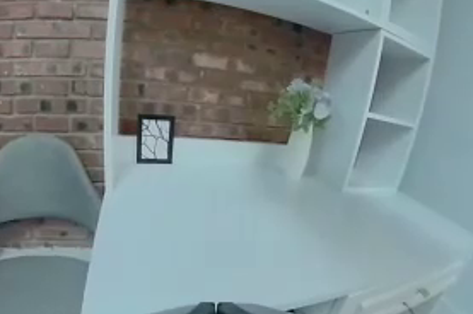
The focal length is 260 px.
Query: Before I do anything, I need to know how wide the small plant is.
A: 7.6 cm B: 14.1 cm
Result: B
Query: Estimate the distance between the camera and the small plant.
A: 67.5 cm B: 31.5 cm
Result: A
